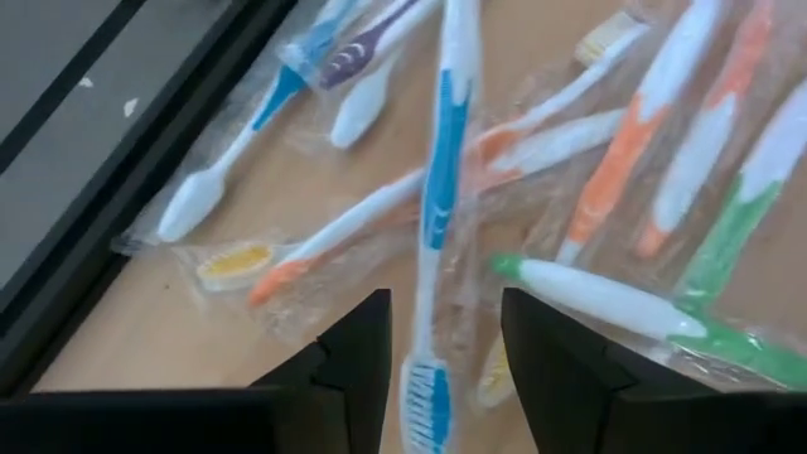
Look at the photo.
To line the gripper up with the black frame rail at (114, 189), it should move 11.8 cm to the left and 1.9 cm up.
The approach-axis offset between the TCP and the black frame rail at (114, 189) is 4.8 cm.
The approach-axis offset between the TCP and the blue-and-white toothbrush at (440, 189) is 3.1 cm.
